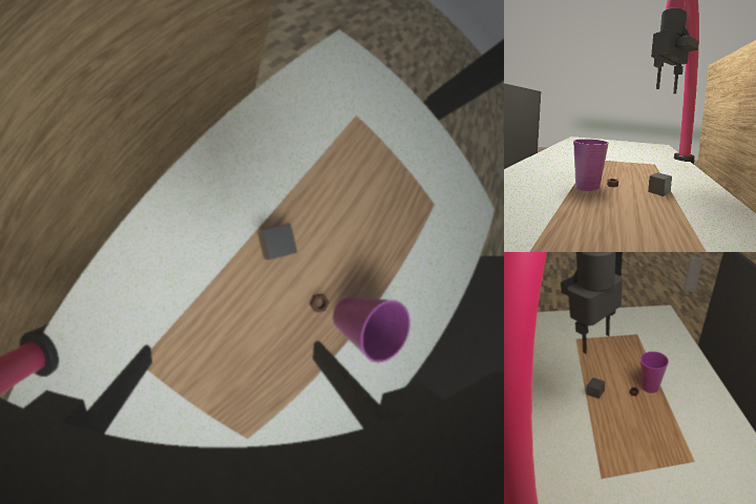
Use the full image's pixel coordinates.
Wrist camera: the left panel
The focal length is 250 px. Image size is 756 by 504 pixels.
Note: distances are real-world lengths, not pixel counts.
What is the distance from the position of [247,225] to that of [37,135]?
374 mm

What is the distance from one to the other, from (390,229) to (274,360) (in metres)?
0.300

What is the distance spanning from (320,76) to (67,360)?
71.2 cm

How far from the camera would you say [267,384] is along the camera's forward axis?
14.56 inches

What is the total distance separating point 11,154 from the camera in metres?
0.228

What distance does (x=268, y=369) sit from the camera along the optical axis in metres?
0.370

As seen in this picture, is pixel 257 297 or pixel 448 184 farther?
pixel 448 184

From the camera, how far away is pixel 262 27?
511mm

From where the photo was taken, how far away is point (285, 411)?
1.231 ft

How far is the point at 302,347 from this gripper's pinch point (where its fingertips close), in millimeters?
301

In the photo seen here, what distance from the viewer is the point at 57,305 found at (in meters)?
0.735

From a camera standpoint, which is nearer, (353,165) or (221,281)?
(221,281)

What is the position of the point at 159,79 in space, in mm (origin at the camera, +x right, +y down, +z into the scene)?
(-186, -367, 413)

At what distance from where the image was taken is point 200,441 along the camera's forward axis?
0.356 m

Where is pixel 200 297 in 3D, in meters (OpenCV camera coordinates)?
(-0.076, 0.067, 0.358)

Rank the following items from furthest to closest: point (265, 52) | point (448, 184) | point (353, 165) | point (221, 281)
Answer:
point (265, 52) → point (448, 184) → point (353, 165) → point (221, 281)

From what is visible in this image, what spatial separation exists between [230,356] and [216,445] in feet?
0.644

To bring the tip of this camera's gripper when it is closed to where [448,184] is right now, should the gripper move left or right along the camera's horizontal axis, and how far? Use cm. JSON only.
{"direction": "right", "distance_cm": 45.4}

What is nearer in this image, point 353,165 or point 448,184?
point 353,165

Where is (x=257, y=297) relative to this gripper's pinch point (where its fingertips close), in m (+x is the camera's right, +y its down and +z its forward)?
(0.018, 0.019, 0.259)

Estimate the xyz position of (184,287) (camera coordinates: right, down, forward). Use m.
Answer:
(-0.100, 0.054, 0.357)

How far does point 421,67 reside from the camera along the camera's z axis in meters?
1.409

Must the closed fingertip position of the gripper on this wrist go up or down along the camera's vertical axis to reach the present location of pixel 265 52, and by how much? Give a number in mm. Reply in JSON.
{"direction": "up", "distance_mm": 1312}

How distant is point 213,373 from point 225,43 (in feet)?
2.377

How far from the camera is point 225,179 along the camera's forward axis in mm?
366

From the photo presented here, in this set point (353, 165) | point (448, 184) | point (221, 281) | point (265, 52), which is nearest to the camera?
point (221, 281)

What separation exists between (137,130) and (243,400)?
0.610 meters
